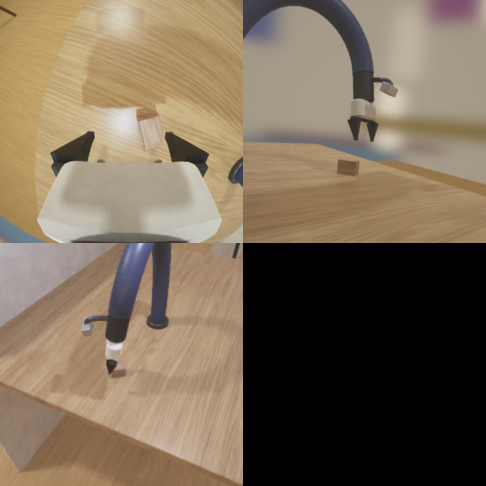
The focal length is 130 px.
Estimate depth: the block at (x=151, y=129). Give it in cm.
18.2
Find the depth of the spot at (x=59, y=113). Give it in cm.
21.1
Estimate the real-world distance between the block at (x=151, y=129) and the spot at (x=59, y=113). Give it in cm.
15.7
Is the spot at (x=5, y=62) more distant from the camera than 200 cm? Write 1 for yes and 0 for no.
0
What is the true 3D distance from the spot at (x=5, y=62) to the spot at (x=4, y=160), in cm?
134.0
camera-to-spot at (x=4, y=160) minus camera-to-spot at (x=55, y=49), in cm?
35.8
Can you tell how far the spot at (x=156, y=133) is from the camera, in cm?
18.3
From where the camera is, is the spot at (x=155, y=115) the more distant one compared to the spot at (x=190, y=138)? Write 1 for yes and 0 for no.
0
